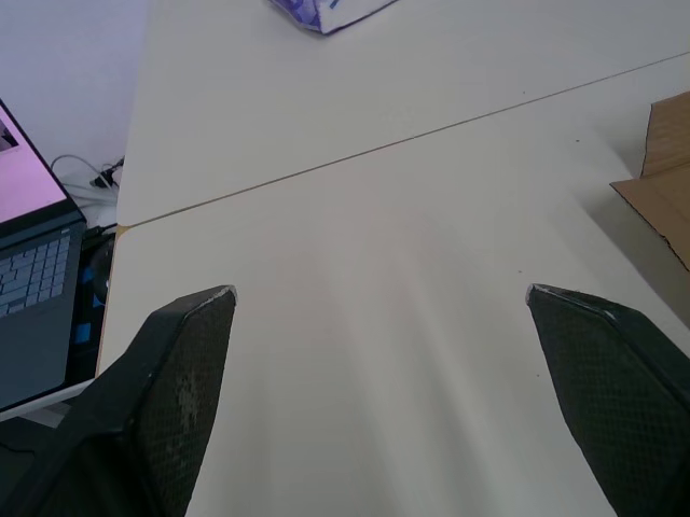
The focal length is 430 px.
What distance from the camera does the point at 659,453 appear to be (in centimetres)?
6.1

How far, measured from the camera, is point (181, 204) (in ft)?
1.033

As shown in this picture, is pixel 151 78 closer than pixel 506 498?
No

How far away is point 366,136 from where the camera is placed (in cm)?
31.5

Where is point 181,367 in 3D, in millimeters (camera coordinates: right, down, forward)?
(-27, 18, 68)

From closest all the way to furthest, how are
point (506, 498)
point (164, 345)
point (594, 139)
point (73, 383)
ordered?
point (164, 345) < point (506, 498) < point (594, 139) < point (73, 383)

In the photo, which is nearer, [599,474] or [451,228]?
[599,474]

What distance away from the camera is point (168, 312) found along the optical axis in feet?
0.249

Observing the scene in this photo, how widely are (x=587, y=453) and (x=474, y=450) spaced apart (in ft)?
0.331

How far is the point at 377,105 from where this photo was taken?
0.335m

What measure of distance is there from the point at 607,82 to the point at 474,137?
4.15 inches

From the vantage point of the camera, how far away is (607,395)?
0.072 meters

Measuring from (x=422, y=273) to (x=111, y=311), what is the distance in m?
0.195

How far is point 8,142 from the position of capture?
1.790ft

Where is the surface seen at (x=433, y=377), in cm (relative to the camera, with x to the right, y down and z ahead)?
(4.0, 5.5, 19.4)

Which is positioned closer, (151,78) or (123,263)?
(123,263)

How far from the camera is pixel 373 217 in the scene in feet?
0.866

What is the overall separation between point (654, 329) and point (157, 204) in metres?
0.323

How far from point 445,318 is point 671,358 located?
0.148m

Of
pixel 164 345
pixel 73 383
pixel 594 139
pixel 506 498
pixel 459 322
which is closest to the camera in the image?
pixel 164 345

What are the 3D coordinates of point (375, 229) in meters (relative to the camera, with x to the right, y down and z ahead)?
(0.017, -0.017, 0.257)

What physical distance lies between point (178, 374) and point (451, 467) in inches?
5.51

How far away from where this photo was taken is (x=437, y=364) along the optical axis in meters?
0.197
